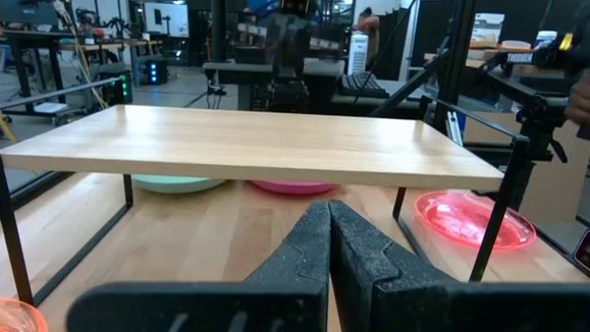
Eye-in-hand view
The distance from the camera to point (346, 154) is 297 mm.
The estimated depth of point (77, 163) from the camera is 251 mm.
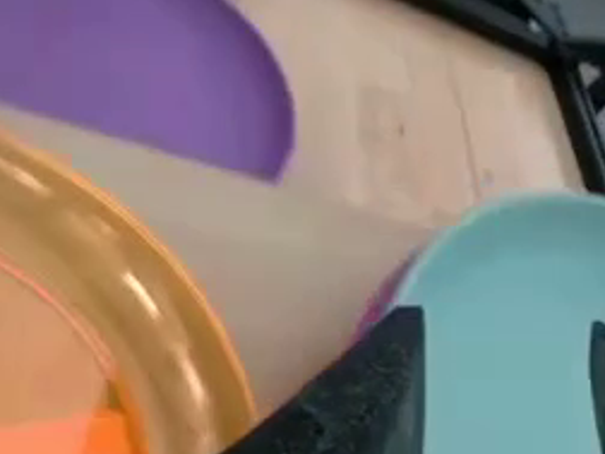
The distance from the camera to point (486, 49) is 606 mm.
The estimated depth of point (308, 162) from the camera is 440 mm.
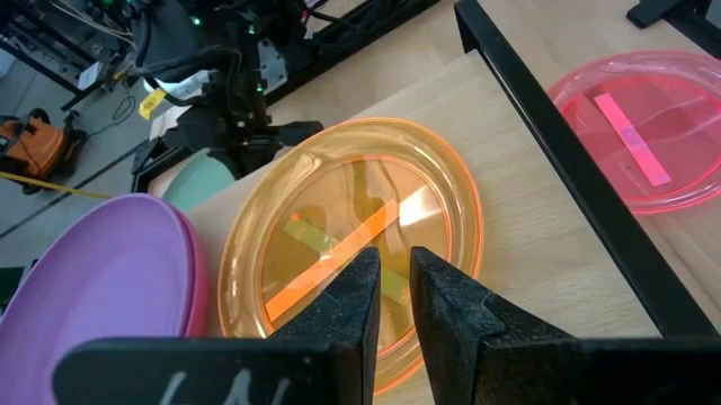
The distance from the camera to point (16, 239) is 3148 mm.
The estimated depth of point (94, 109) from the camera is 3757 mm.
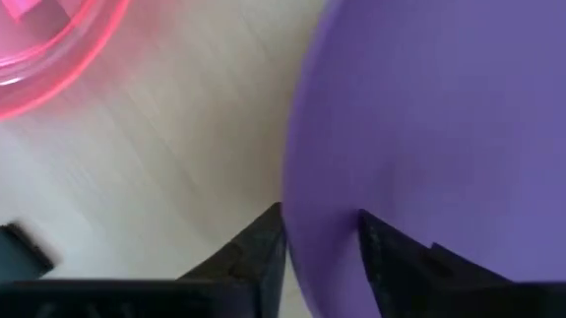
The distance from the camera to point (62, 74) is 104 mm.
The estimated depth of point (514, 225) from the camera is 109 mm.
